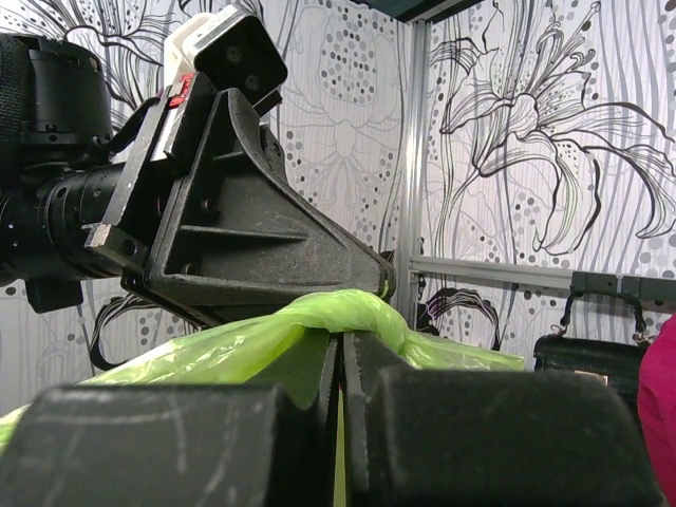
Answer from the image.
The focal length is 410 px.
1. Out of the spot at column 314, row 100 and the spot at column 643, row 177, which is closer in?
the spot at column 643, row 177
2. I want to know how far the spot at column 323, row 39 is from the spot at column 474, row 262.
52.2 cm
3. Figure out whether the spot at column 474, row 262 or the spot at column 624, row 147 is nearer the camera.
the spot at column 624, row 147
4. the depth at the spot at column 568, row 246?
67.0 cm
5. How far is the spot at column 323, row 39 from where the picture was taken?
78.3 cm
